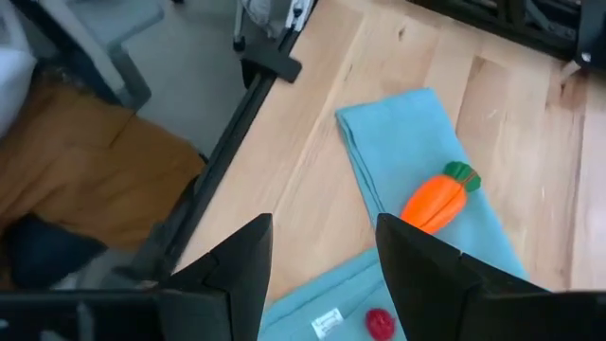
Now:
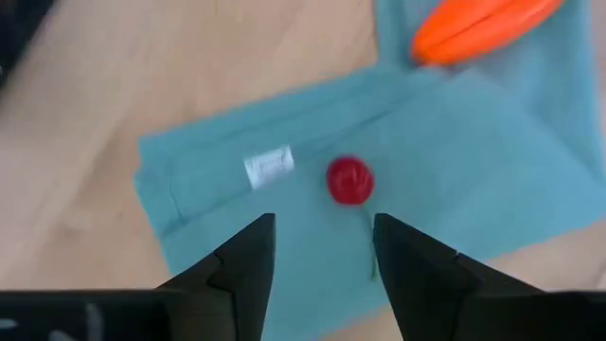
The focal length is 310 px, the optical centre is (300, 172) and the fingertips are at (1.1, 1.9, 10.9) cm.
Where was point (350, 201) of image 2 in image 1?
[383, 337]
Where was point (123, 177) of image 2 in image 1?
out of view
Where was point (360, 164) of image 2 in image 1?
[385, 312]
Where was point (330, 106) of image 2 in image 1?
[357, 275]
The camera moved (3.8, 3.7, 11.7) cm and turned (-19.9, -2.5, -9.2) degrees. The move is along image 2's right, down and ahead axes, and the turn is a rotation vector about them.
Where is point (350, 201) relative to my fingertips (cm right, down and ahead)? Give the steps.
Same point in image 1: (383, 337)
Lens distortion: small, but the parallax is too slight for a reliable depth
Depth by eye ≈ 15.4 cm
Right of the camera = (x − centre x) × depth / focal length = (350 − 300) × 15.4 / 310 = 2.5 cm
Down from the camera = (y − centre y) × depth / focal length = (201 − 172) × 15.4 / 310 = 1.4 cm
Offset = (right, down, depth) − fingertips = (2.5, 1.4, 15.4) − (1.1, 1.9, 10.9) = (1.4, -0.5, 4.5) cm
Between the fingers? no
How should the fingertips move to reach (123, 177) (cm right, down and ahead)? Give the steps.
Same point in image 1: out of view, so can't triangulate
Depth by eye ≈ 16.1 cm
Right of the camera = (x − centre x) × depth / focal length = (123 − 300) × 16.1 / 310 = -9.2 cm
Down from the camera = (y − centre y) × depth / focal length = (177 − 172) × 16.1 / 310 = 0.3 cm
Offset = (right, down, depth) − fingertips = (-9.2, 0.3, 16.1) − (1.1, 1.9, 10.9) = (-10.3, -1.6, 5.2) cm
Between the fingers? no
